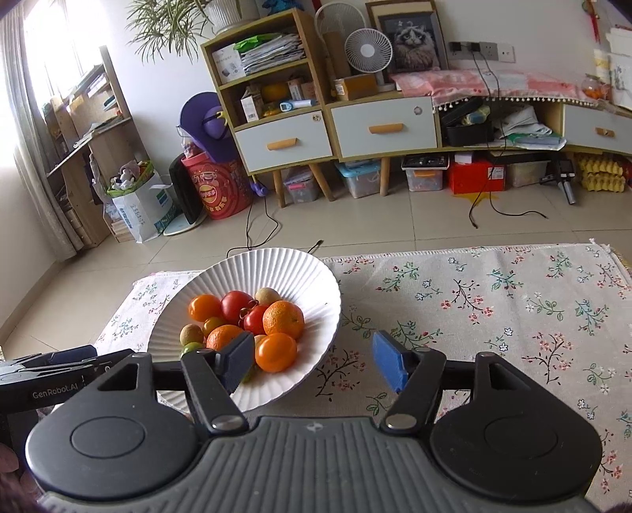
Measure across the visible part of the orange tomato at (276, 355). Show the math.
True size ≈ 3.0 cm
Endpoints: (276, 333), (276, 372)
Apparent size = 372 − 333 = 39 px
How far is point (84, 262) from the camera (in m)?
1.521
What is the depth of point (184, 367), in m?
0.079
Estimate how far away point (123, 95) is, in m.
1.186
